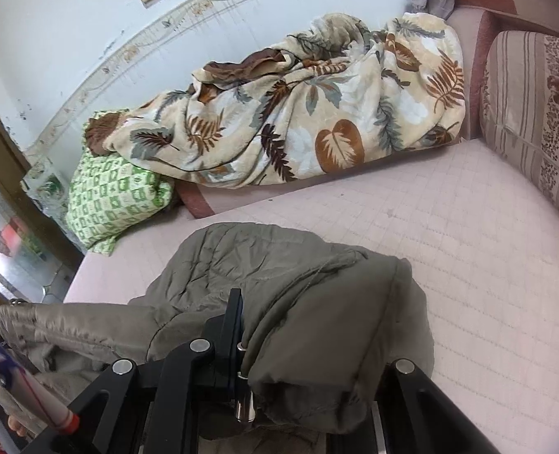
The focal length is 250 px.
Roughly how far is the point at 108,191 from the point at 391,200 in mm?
712

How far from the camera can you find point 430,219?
39.9 centimetres

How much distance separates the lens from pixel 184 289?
0.327 metres

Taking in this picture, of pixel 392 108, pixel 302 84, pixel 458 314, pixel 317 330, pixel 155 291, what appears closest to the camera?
pixel 317 330

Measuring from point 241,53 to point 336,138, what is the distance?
0.448 meters

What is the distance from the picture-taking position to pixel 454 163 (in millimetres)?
471

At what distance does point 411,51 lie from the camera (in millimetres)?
462

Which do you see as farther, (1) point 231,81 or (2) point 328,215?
(1) point 231,81

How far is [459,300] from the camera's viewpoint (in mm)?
281

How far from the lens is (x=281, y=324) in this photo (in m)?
0.084

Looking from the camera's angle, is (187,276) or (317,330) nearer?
(317,330)

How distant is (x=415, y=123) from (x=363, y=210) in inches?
9.19

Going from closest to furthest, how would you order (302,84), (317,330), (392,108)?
(317,330) < (392,108) < (302,84)

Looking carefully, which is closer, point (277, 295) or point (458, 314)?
point (277, 295)

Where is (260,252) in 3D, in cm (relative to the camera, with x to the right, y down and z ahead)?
(-2.5, 3.4, 33.9)

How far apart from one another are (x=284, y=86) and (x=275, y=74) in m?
0.065

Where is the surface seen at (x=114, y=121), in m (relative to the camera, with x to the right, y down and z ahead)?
(-0.552, -0.364, 0.674)

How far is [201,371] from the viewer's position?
0.067 m

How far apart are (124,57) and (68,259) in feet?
3.285

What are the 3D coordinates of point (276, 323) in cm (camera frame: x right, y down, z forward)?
(-0.1, 3.4, 8.5)

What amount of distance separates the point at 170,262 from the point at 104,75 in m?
0.834

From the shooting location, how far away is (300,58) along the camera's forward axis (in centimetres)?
55.4

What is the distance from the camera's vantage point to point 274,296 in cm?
9.5
